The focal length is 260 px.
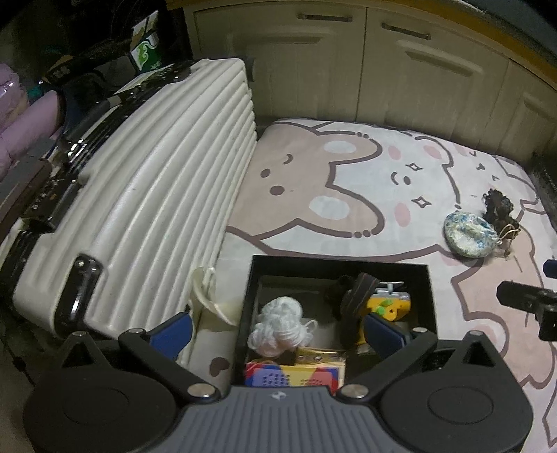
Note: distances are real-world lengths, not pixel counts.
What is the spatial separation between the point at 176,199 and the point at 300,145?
1.068 feet

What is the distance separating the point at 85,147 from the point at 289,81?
17.54 inches

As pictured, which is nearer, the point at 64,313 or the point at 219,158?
the point at 64,313

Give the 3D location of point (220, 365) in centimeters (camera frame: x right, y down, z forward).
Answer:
(-6.9, 13.3, 28.5)

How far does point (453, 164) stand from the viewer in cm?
45.1

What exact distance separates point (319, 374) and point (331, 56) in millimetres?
562

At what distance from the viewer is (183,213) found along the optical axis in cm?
26.5

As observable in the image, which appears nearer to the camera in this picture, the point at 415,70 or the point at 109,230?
the point at 109,230

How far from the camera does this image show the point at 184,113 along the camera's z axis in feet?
0.778

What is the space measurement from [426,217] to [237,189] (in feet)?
1.060

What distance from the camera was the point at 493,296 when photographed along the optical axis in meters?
0.289

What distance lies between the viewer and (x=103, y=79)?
1.224 feet

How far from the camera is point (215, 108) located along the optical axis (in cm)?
29.3

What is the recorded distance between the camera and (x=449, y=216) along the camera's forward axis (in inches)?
13.92

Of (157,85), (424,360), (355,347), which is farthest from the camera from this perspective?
(157,85)

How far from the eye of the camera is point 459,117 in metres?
0.450

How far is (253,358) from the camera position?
0.261m

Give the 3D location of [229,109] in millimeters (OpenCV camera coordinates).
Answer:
(-72, -214, 337)

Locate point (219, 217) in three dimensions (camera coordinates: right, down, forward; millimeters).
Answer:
(-86, -54, 377)

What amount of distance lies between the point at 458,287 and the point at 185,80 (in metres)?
0.490

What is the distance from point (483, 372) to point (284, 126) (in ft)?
1.886

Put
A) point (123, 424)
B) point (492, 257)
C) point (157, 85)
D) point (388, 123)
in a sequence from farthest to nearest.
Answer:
1. point (388, 123)
2. point (492, 257)
3. point (157, 85)
4. point (123, 424)

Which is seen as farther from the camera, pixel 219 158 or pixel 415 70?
pixel 415 70
